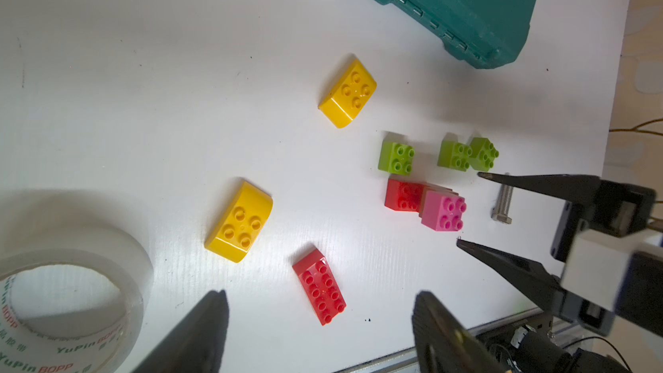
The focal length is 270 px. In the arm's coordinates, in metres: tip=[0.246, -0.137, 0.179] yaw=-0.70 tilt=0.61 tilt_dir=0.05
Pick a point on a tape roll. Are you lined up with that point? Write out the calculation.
Tape roll: pixel (22, 346)
Where the gripper would land if lowered straight down: (242, 206)
Error right in the image ≈ -0.144 m
Error up in the image ≈ -0.074 m
Image right, in the arm's axes = (cos(yaw), sin(yaw)) = (cos(-0.70), sin(-0.70)) = (0.765, -0.644)
Image up, in the arm's axes = (-sin(yaw), cos(yaw)) = (0.644, 0.765)
Move = error right · image right + error up · image up = -0.144 · (0.765, -0.644) + (-0.074) · (0.644, 0.765) = (-0.158, 0.036) m
Goal = tip + move = (0.246, -0.137) + (-0.158, 0.036) = (0.088, -0.101) m
Distance to move = √((-0.158)² + 0.036²) = 0.162 m
Lined up (within 0.02 m)? 0.162 ≥ 0.02, so no
